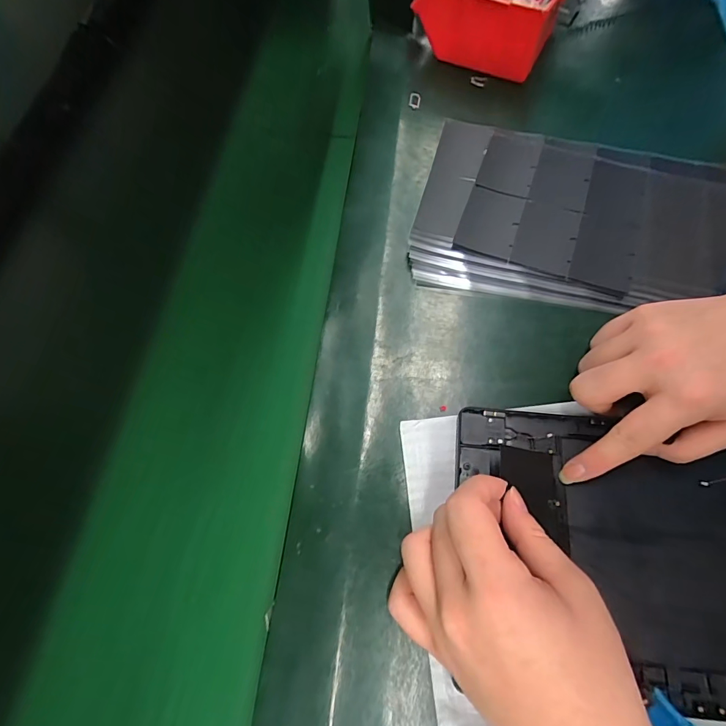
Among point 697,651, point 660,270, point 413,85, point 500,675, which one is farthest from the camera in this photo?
point 413,85

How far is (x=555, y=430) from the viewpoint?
0.860 ft

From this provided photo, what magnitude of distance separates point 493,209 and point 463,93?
0.558 ft

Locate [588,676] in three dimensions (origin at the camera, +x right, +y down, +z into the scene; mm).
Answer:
(90, 124, 154)

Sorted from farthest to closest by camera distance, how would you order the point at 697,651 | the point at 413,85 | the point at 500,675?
the point at 413,85 > the point at 697,651 > the point at 500,675

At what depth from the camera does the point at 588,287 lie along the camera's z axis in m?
0.294

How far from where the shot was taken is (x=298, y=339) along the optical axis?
0.373 m

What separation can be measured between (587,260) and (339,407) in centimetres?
21.8

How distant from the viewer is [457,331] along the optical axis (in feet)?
0.981

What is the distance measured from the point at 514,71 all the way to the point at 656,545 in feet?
1.481

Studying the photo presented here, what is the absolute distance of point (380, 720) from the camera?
20.9cm

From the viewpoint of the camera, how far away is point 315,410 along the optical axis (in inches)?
11.01

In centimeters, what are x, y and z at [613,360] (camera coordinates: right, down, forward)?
(15.7, -0.2, 24.1)

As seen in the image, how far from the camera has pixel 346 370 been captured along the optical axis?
0.947 feet

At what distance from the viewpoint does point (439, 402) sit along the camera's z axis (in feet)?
0.908

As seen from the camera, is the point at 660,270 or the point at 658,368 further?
the point at 660,270

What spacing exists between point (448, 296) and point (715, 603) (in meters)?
0.251

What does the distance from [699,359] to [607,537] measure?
4.59 inches

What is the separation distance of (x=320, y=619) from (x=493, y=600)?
11.1cm

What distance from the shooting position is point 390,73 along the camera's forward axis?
411 mm

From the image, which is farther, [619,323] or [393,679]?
[619,323]

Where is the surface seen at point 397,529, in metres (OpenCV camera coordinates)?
(0.022, 0.102, 0.246)

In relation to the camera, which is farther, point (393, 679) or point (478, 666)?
point (393, 679)
